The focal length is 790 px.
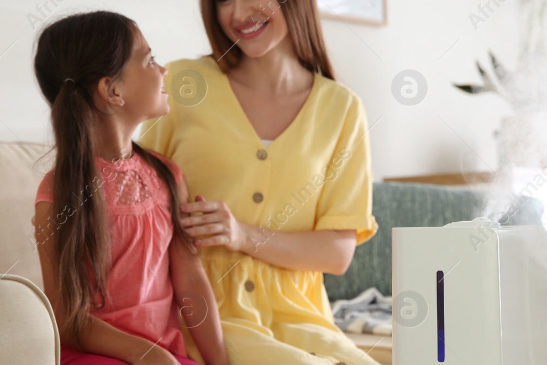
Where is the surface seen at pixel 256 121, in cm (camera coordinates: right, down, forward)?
(-3, -13, 164)

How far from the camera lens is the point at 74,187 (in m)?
1.30

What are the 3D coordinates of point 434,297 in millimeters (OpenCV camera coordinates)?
(196, 140, 953)

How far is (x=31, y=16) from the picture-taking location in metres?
2.02

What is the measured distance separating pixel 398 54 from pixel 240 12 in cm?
151

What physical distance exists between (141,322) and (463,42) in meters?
2.34

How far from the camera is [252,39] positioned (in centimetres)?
163

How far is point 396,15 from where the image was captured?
301 cm

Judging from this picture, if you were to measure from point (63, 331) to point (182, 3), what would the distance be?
4.30ft

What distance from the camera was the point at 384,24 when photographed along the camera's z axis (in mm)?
2944

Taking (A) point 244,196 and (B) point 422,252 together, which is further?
(A) point 244,196

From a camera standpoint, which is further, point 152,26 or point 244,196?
point 152,26

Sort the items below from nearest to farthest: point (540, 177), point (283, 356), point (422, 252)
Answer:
point (422, 252) → point (283, 356) → point (540, 177)

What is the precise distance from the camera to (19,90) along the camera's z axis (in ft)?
6.59

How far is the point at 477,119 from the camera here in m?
3.29

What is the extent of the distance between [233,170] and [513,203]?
51.5 inches

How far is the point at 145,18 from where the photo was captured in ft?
7.36

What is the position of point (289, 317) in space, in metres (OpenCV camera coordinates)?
(0.03, 0.27, 1.54)

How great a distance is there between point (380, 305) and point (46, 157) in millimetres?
1081

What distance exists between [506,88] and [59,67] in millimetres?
2150

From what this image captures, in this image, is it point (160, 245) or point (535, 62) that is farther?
point (535, 62)

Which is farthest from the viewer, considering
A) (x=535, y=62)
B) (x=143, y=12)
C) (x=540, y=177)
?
(x=535, y=62)

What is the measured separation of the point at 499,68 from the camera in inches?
122
